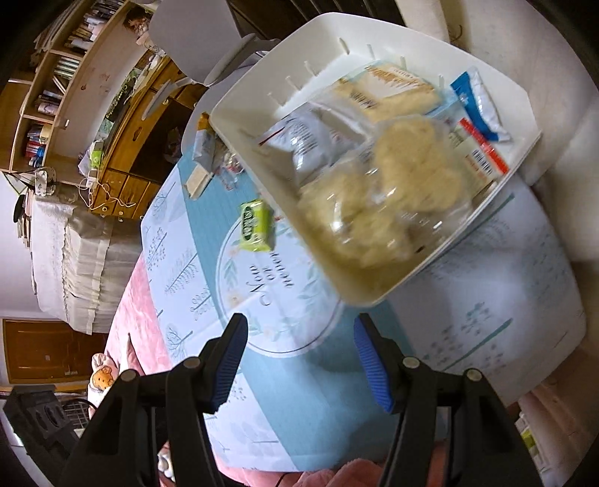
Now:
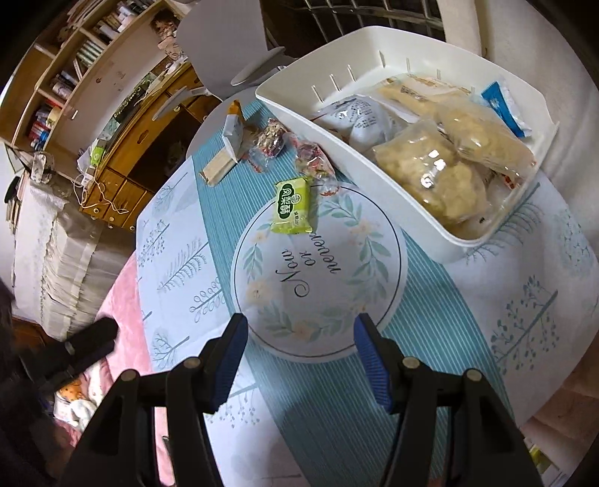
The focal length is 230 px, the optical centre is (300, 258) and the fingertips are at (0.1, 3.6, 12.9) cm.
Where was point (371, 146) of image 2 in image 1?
[309, 175]
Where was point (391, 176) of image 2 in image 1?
[312, 222]
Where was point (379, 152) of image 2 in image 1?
[305, 194]
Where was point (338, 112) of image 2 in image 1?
[282, 134]
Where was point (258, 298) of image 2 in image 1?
[236, 304]
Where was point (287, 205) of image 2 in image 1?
[249, 227]
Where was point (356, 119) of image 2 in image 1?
[295, 145]
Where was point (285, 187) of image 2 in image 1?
[247, 210]
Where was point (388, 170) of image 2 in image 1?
[309, 216]
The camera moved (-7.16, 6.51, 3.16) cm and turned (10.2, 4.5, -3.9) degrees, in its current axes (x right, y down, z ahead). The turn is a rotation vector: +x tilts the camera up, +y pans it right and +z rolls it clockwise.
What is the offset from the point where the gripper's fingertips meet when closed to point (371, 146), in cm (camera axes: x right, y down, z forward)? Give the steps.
Same point in image 1: (309, 175)
Lens distortion: too large to triangulate
Estimated depth ≈ 20.1 cm
Right of the camera ≈ 7.1 cm
Down from the camera ≈ -11.1 cm
Offset = (right, down, depth) − fingertips = (7.1, -11.1, 20.1) − (0.1, 3.6, 12.9) = (7.0, -14.7, 7.2) cm
Would closing now pinch that exact spot? no
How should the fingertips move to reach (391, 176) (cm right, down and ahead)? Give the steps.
Same point in image 1: (312, 222)
Lens distortion: too large to triangulate
Estimated depth ≈ 15.2 cm
Right of the camera ≈ 6.8 cm
Down from the camera ≈ -6.0 cm
Offset = (right, down, depth) − fingertips = (6.8, -6.0, 15.2) − (0.1, 3.6, 12.9) = (6.7, -9.6, 2.3) cm
Would closing now pinch that exact spot? no
